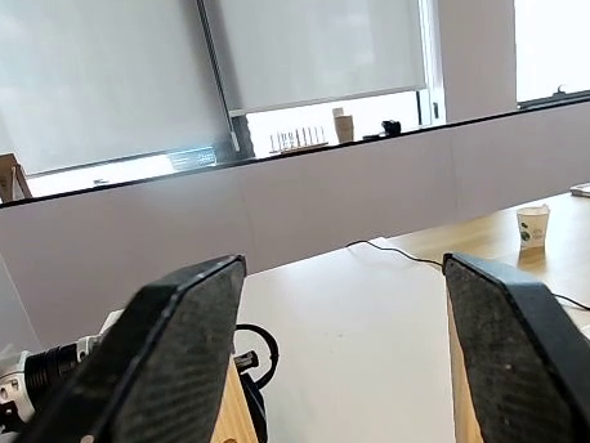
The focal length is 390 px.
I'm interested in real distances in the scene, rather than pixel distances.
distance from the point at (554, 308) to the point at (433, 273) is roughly 0.79 m
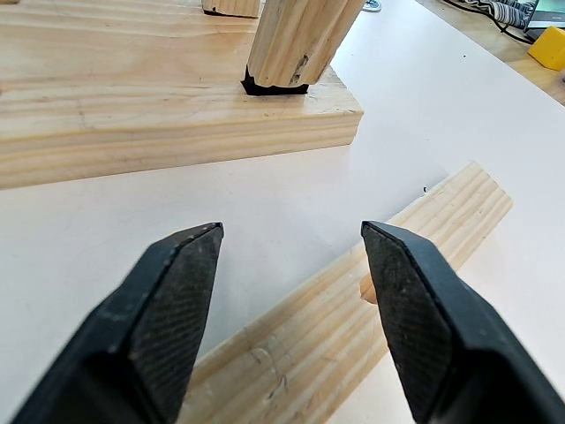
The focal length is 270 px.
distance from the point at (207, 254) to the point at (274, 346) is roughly 0.04 m
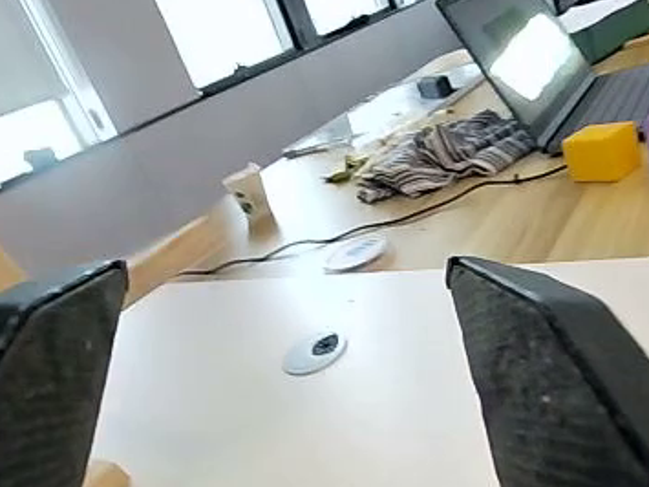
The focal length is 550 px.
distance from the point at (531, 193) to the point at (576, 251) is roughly 0.17 m
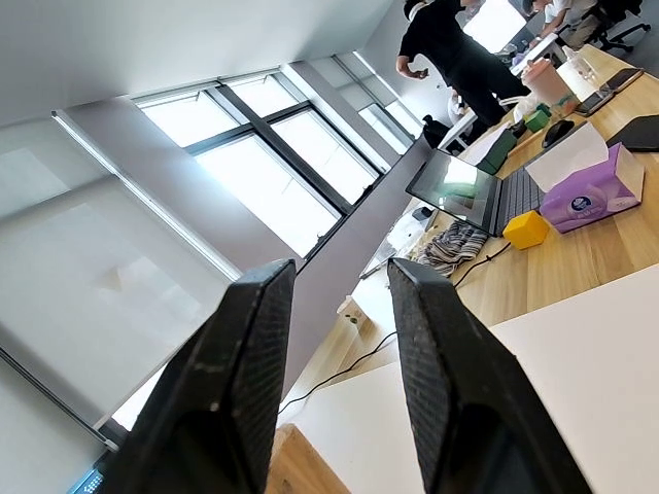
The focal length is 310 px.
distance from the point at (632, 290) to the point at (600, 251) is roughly 0.13 m
